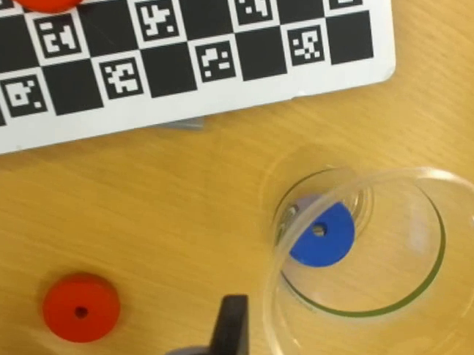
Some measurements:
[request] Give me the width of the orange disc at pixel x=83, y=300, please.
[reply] 37 millimeters
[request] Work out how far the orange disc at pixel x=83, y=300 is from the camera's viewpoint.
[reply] 271 millimeters or so.
